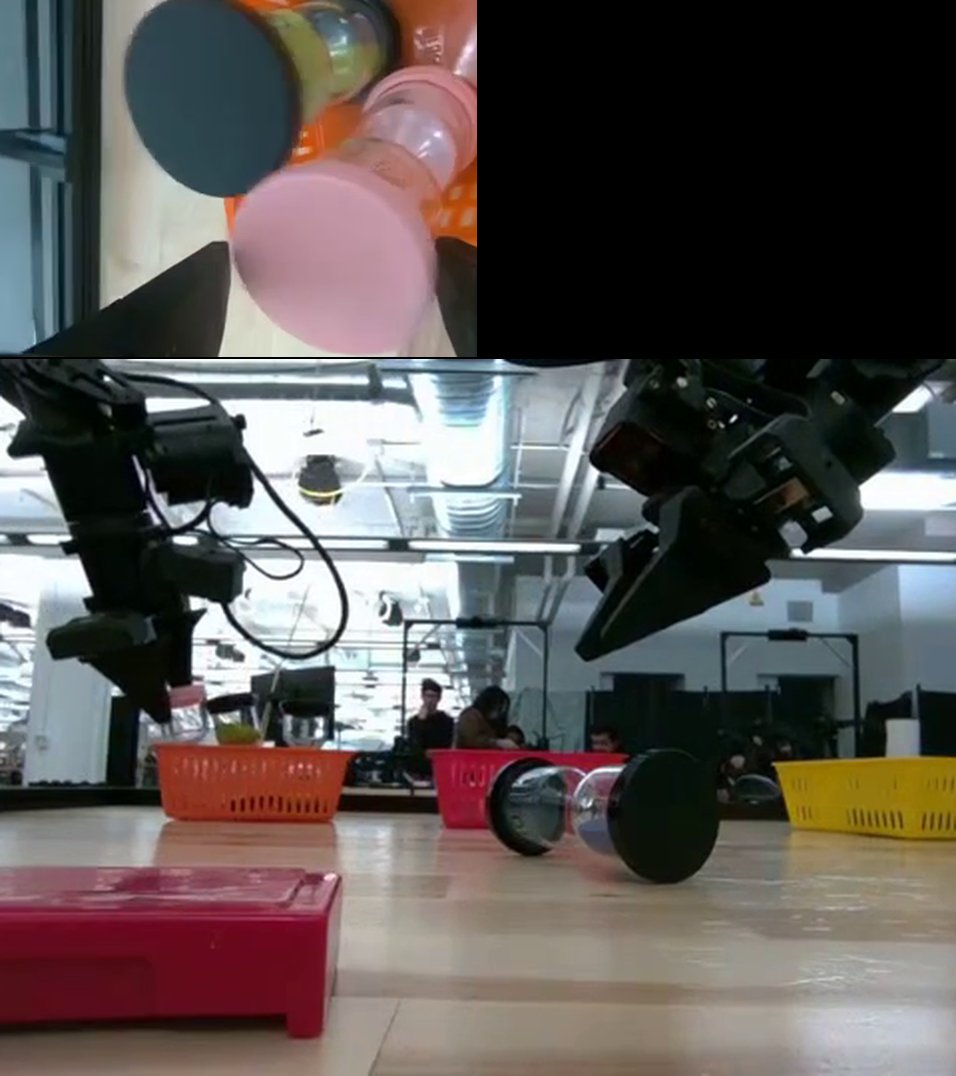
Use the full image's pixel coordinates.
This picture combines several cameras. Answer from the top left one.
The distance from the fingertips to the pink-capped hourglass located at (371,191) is 26 mm.
